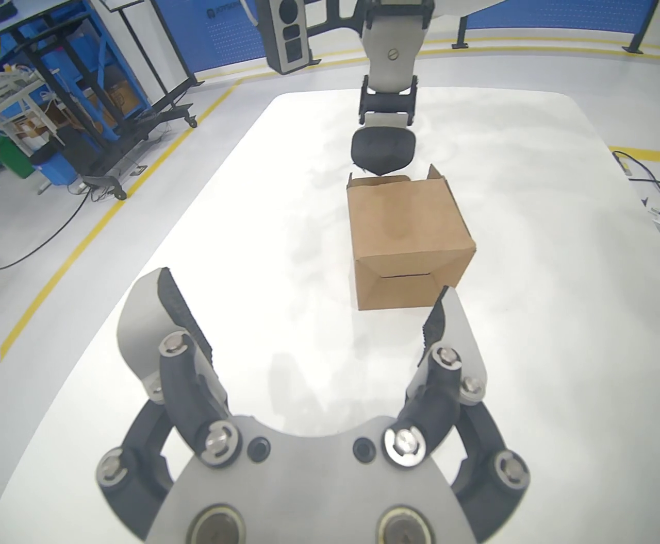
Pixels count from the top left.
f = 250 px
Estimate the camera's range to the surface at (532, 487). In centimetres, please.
14.4 centimetres.
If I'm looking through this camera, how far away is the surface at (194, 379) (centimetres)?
7.5 centimetres.
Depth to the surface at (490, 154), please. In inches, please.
13.4 inches.
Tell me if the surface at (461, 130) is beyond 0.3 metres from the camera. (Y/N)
Y.
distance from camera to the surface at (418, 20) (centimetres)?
17.0 centimetres.
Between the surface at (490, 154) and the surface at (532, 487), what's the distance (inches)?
15.2 inches.
